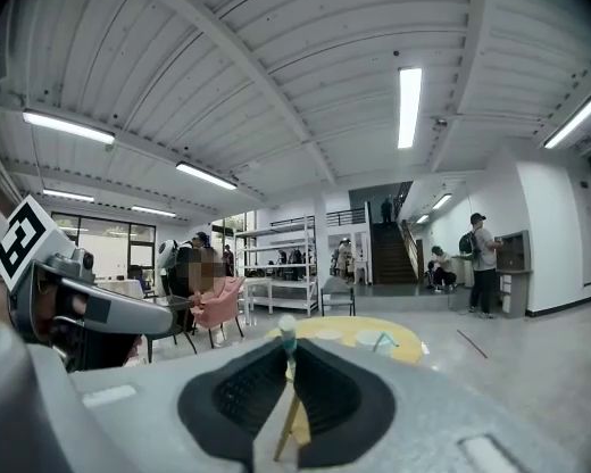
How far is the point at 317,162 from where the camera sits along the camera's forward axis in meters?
2.98

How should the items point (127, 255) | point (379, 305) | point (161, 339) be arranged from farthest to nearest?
point (127, 255) → point (379, 305) → point (161, 339)

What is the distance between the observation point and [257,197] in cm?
454.8

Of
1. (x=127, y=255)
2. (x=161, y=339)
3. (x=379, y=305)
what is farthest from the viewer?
(x=127, y=255)

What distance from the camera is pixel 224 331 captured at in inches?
95.91

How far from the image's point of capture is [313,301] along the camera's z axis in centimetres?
365.8

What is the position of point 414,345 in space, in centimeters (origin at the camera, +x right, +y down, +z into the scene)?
(42.9, 37.2, 47.4)

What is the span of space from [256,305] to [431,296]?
4.07 m

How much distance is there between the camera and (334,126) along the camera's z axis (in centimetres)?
241.4

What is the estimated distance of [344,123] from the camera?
2.33 meters

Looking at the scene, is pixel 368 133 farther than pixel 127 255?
No

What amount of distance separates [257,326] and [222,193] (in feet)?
11.68

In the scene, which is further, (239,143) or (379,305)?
(379,305)

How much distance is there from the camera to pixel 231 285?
2498mm

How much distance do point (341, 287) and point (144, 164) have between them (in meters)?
4.36

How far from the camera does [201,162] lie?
2965 millimetres

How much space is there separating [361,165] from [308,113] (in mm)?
1808

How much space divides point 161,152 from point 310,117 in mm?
2423

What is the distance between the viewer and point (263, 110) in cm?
205.1

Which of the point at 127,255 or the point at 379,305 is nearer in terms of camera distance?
the point at 379,305

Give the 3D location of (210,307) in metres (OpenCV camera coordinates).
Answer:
(-1.108, 0.916, 1.976)

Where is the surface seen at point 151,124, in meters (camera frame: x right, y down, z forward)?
(-2.021, -1.682, 1.815)

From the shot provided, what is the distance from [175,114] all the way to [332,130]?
227.2 centimetres
